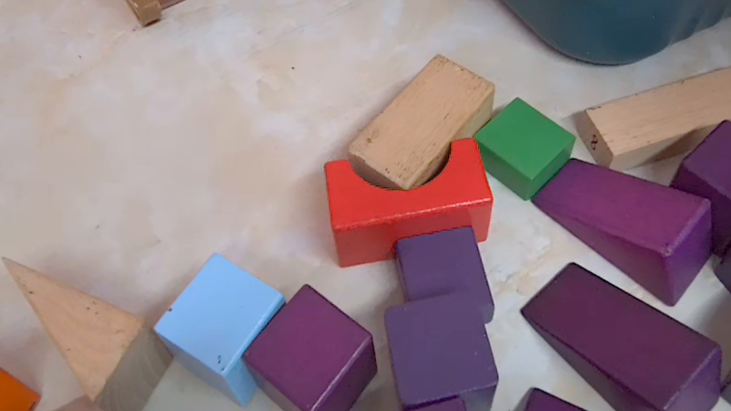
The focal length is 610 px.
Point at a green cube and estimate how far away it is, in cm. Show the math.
Position in the image: (525, 145)
Opposite edges: (489, 121), (556, 173)
Size in the image = sqrt((556 - 489)^2 + (173 - 121)^2) = 85 px
Real size ≈ 3.3 cm
Depth = focal length * real size / size in the image = 610 * 3.3 / 85 = 23.7 cm
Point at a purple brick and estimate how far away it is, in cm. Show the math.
Position in the image: (652, 366)
Opposite edges: (593, 386), (665, 314)
Size in the image = sqrt((665 - 593)^2 + (386 - 314)^2) = 102 px
Real size ≈ 3.2 cm
Depth = focal length * real size / size in the image = 610 * 3.2 / 102 = 19.1 cm
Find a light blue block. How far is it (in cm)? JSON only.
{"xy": [221, 312], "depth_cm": 19.3}
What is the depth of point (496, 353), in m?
0.214
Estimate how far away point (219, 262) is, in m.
0.202
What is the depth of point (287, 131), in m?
0.272
